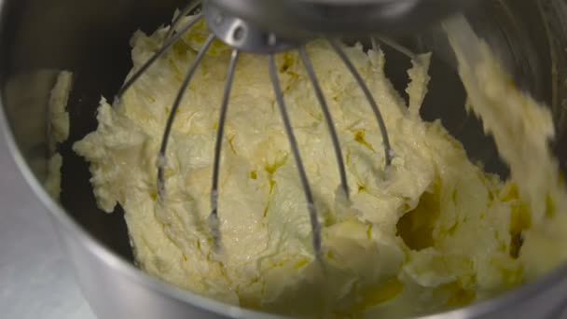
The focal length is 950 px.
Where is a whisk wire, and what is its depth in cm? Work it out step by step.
Pixel: (297, 159)
Endpoints: (269, 54), (320, 259)
Size in pixels = √((320 − 269)² + (259 − 54)²) = 211 px
True size ≈ 7.5 cm
Depth = focal length × true size / size in pixels = 950 × 7.5 / 211 = 33.8 cm
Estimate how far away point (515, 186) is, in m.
0.382
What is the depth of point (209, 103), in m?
0.408
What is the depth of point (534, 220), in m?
0.363
